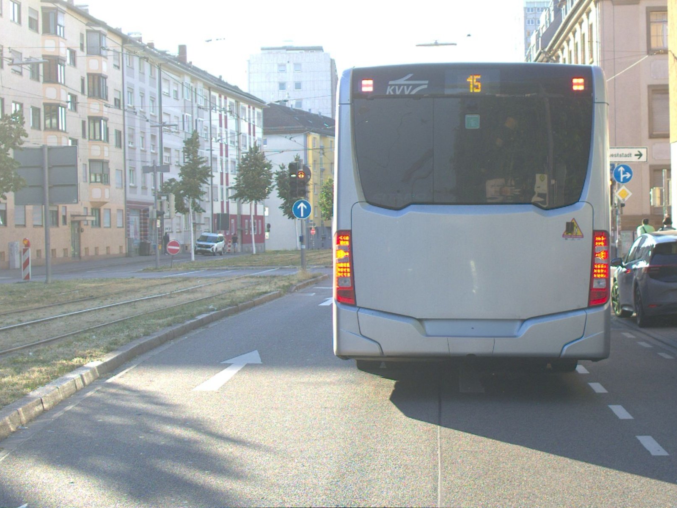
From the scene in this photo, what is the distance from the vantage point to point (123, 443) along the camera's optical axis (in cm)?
1078

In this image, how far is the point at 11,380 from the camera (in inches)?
564

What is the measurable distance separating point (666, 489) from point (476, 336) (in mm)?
4148

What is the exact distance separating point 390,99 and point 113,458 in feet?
14.7

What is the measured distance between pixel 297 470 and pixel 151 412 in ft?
11.3

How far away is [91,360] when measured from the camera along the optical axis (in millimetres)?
16498

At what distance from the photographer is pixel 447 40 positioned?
54803mm

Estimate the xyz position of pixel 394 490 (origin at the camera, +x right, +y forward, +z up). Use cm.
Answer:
(34, 885, -143)

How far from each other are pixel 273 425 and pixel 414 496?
331 cm

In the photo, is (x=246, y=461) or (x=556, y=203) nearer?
(x=246, y=461)

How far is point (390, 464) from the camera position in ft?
32.4

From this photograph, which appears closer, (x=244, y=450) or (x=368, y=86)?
(x=244, y=450)

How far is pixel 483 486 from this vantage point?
9.02m

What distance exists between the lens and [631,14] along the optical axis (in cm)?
6141

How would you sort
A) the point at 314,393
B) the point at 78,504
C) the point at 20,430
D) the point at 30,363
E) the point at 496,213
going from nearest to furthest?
1. the point at 78,504
2. the point at 20,430
3. the point at 496,213
4. the point at 314,393
5. the point at 30,363

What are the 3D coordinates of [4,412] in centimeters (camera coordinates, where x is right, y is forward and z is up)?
(-270, 1172, -127)

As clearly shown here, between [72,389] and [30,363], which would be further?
[30,363]

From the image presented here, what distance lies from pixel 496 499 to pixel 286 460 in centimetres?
190

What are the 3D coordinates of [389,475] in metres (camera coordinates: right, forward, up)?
(0.33, 9.37, -1.42)

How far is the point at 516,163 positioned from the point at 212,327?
11461 millimetres

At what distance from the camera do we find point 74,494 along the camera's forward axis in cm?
865

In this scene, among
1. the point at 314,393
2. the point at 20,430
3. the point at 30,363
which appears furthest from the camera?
the point at 30,363

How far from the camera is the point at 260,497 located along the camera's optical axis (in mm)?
8516
